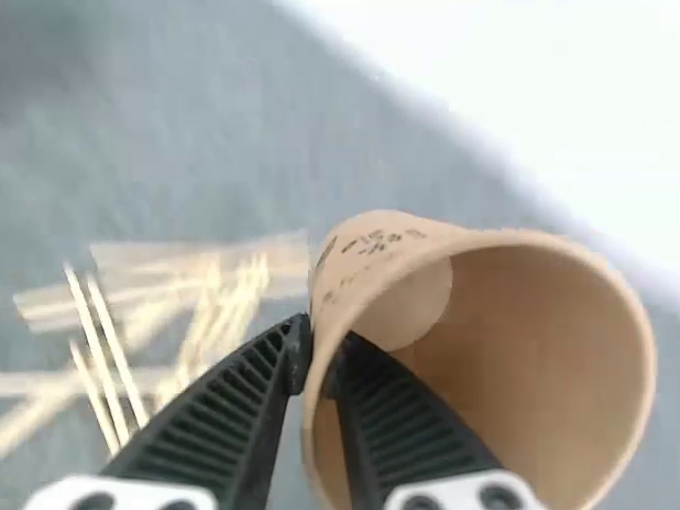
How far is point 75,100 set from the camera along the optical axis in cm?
35.4

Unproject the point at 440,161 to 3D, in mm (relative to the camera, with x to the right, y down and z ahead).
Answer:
(95, -88, 465)

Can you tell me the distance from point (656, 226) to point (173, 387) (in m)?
0.549

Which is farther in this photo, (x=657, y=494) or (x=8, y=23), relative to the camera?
(x=657, y=494)

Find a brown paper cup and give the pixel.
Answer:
(486,340)

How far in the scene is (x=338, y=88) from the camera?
443mm

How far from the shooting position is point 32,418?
299 mm

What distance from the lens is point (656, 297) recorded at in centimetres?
60.2

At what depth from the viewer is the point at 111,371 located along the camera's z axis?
32.1 centimetres

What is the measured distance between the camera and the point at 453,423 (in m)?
0.094

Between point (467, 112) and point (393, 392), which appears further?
point (467, 112)

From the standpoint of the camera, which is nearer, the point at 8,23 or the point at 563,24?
the point at 8,23

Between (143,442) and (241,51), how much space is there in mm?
387

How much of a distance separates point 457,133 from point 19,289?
0.381m

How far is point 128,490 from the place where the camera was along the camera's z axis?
7.5 centimetres

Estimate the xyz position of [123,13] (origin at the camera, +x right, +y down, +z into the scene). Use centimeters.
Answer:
(-16.5, -18.4, 38.3)

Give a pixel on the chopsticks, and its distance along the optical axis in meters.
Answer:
(157, 319), 0.342 meters

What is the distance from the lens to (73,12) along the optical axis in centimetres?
37.0

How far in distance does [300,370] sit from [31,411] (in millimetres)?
256
